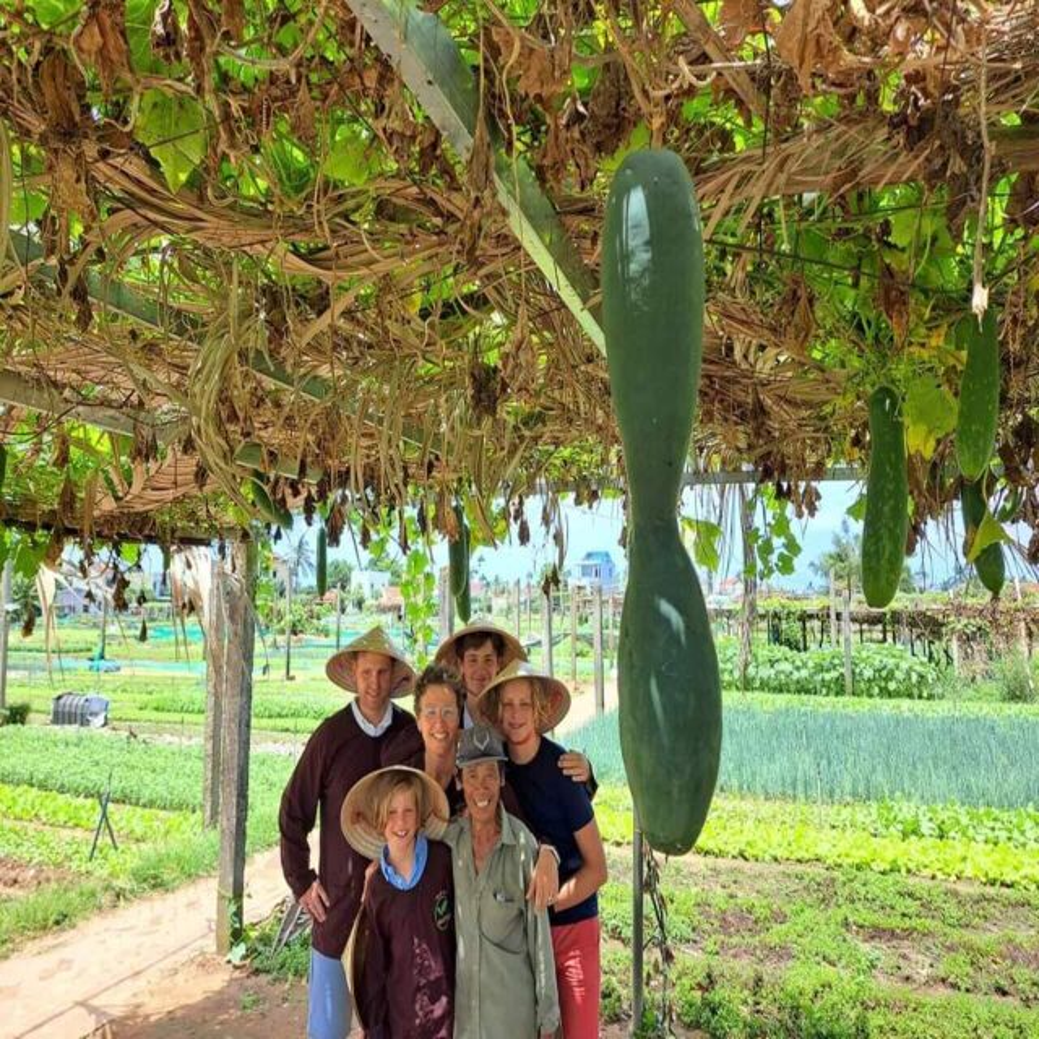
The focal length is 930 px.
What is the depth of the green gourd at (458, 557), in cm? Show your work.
Edges: (459, 505), (458, 597)
Physical size ≈ 35.6 cm
Apparent size = √((459 − 458)² + (597 − 505)²) = 92 px
Depth = focal length × physical size / apparent size = 930 × 35.6 / 92 = 359.9 cm
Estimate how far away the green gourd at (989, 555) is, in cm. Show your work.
Edges: (962, 481), (997, 597)
Physical size ≈ 24.4 cm
Apparent size = √((997 − 962)² + (597 − 481)²) = 121 px
Depth = focal length × physical size / apparent size = 930 × 24.4 / 121 = 187.5 cm
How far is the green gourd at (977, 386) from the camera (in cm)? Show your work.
Edges: (985, 314), (972, 481)
Physical size ≈ 24.1 cm
Apparent size = √((985 − 972)² + (481 − 314)²) = 168 px
Depth = focal length × physical size / apparent size = 930 × 24.1 / 168 = 133.4 cm
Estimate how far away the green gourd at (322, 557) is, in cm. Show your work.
Edges: (321, 527), (321, 596)
Physical size ≈ 30.7 cm
Apparent size = 596 − 527 = 69 px
Depth = focal length × physical size / apparent size = 930 × 30.7 / 69 = 413.8 cm
